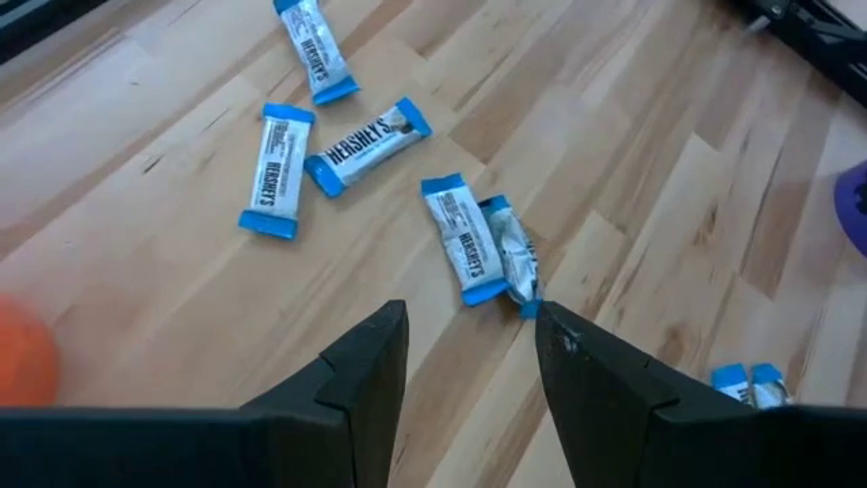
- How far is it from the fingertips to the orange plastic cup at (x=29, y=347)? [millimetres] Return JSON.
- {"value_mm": 227}
